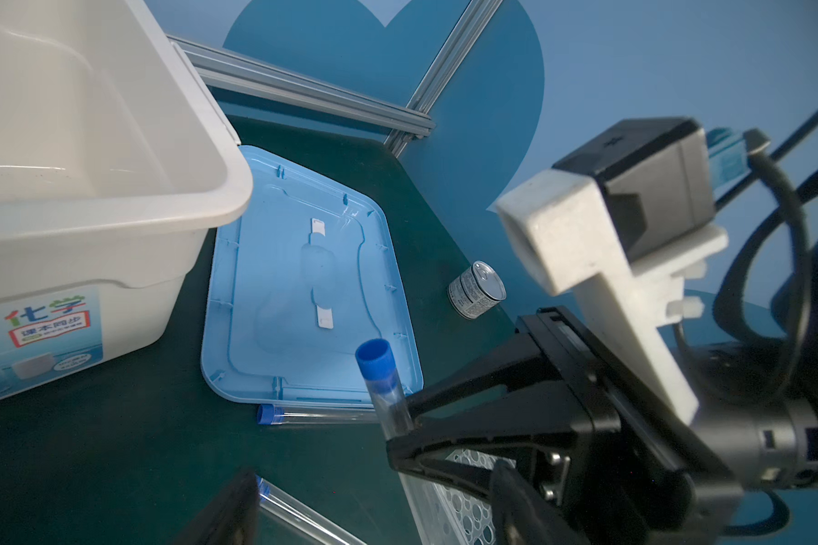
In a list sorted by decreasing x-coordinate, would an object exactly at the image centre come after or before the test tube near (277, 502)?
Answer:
Before
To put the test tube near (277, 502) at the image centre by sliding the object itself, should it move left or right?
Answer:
Right
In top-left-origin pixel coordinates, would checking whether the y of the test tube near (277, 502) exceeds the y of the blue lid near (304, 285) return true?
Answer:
Yes
